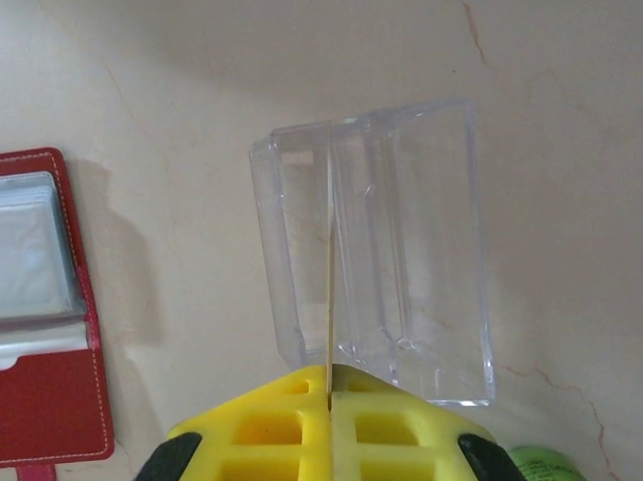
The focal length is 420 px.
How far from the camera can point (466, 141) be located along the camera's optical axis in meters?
0.187

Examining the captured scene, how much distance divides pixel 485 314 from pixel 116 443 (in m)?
0.202

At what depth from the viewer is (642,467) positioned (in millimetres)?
205

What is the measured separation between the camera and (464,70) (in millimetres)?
183

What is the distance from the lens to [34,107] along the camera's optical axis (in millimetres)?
197

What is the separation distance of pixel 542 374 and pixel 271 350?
0.133 m

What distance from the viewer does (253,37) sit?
187 mm

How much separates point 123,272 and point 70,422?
82 millimetres

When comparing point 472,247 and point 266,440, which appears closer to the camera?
point 266,440

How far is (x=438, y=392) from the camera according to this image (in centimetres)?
20.5

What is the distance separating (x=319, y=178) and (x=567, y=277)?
0.125 m

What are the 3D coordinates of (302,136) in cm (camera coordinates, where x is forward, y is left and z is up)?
(19.1, 0.8, 4.8)

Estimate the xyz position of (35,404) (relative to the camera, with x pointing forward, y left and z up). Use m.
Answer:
(0.211, 0.145, -0.083)

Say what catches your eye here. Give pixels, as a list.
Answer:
- clear plastic stand (411, 249)

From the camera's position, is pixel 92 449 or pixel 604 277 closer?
pixel 604 277

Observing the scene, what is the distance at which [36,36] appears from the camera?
19.2 centimetres

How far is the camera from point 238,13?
18.6 centimetres

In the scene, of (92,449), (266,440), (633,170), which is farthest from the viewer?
(92,449)
